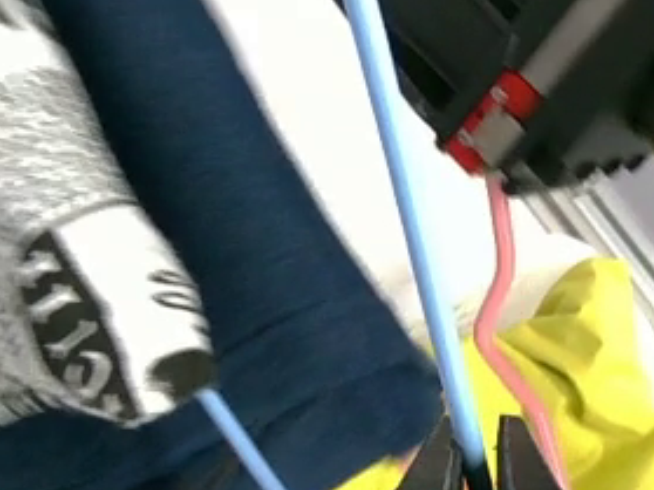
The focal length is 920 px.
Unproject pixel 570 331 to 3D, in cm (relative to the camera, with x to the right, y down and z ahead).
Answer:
(12.9, 4.5, 47.1)

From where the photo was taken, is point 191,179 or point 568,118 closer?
point 568,118

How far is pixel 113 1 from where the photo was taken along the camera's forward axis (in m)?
0.269

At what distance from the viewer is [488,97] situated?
0.546 feet

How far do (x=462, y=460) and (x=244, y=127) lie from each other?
0.161 m

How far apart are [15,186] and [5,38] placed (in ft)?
0.132

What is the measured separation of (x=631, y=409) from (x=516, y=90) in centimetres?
35.0

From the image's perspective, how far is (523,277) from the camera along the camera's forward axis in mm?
494

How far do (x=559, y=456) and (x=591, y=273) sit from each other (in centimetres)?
10.2

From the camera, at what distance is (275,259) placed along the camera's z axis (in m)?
0.246

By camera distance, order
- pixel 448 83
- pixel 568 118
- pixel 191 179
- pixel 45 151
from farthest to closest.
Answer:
pixel 191 179 → pixel 45 151 → pixel 448 83 → pixel 568 118

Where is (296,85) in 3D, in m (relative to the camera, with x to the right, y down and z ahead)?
(-0.018, -0.104, 0.626)

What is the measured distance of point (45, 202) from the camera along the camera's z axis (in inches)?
8.13

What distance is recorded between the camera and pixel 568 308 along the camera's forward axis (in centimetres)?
48.2

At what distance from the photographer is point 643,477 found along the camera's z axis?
0.462m

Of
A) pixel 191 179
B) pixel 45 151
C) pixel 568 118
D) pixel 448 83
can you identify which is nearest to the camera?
pixel 568 118

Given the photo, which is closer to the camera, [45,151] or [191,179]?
[45,151]

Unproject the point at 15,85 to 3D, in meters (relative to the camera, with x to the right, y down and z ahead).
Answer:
(-0.068, -0.035, 0.222)

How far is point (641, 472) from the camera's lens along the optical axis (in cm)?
46.3

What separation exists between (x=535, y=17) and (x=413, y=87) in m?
0.036

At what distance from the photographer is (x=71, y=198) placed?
209mm

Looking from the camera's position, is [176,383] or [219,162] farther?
[219,162]
